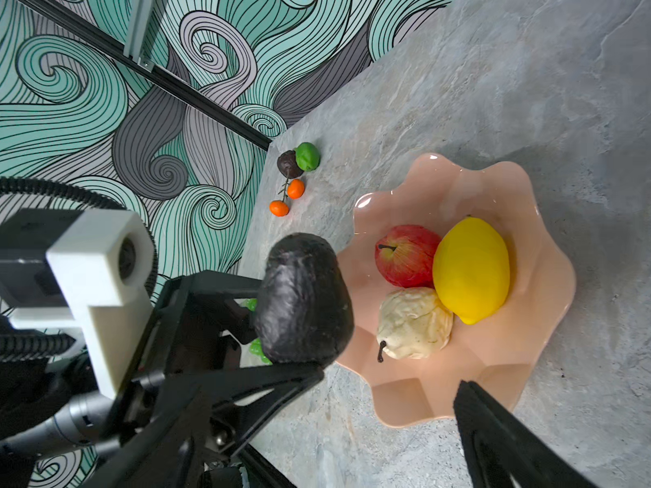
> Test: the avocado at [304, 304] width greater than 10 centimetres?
No
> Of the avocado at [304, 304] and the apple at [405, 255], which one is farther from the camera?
The apple
